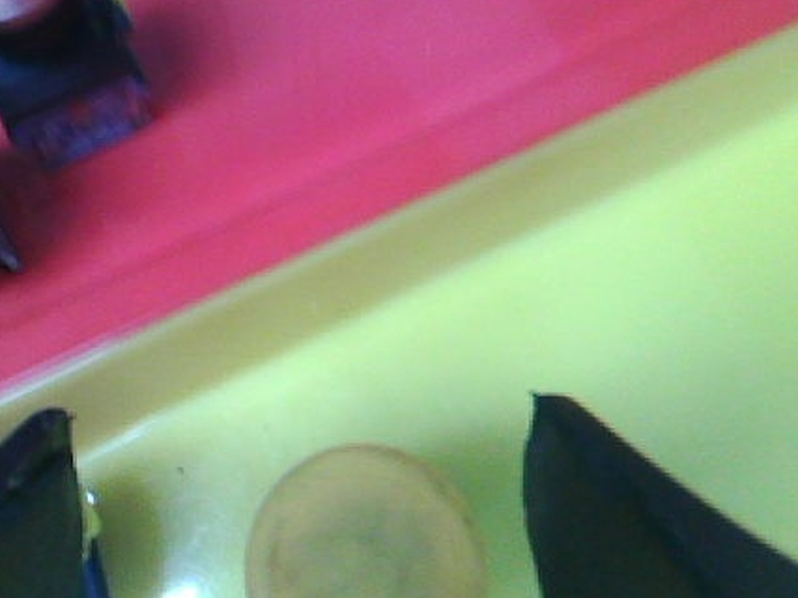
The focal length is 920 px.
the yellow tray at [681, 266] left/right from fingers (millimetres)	right: 94
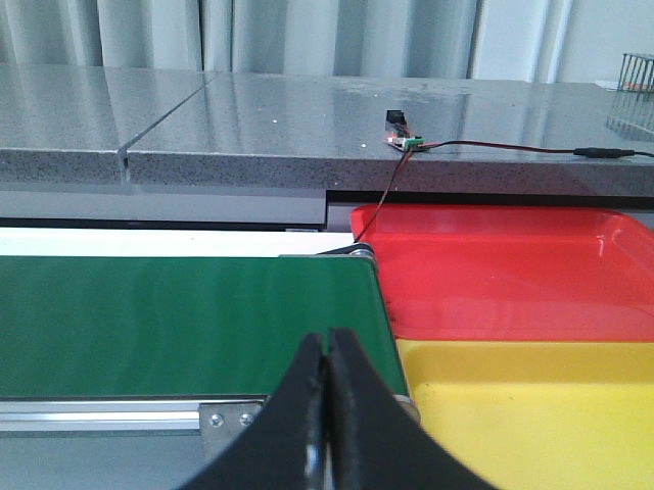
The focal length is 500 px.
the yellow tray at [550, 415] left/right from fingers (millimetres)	right: 149
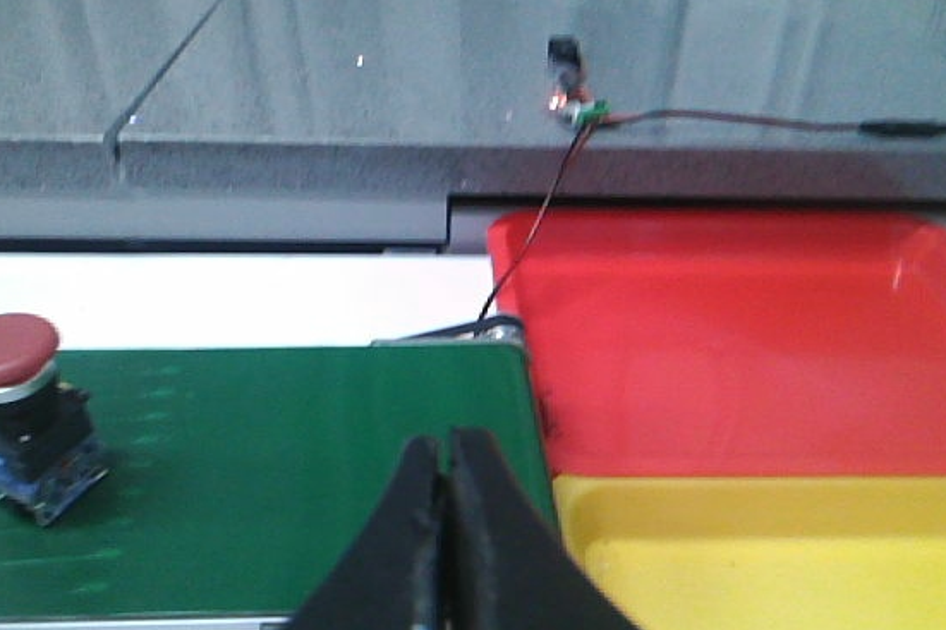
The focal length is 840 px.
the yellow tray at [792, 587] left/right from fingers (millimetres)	right: 154
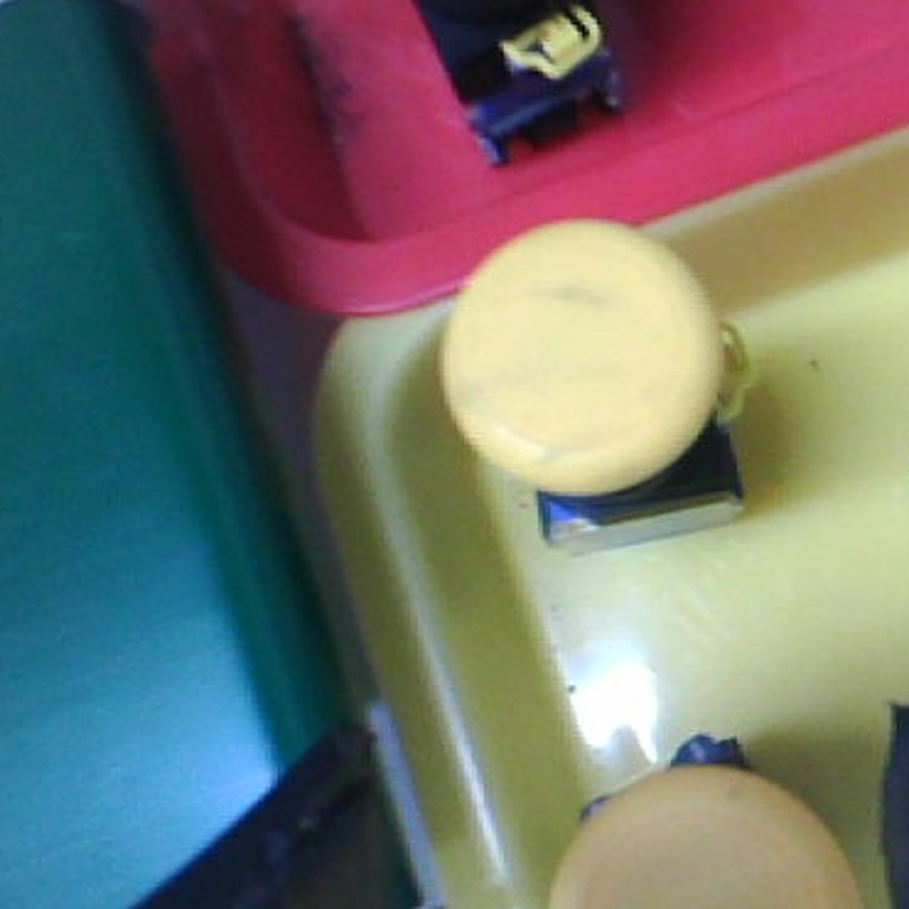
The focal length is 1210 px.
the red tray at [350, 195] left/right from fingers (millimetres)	left: 61
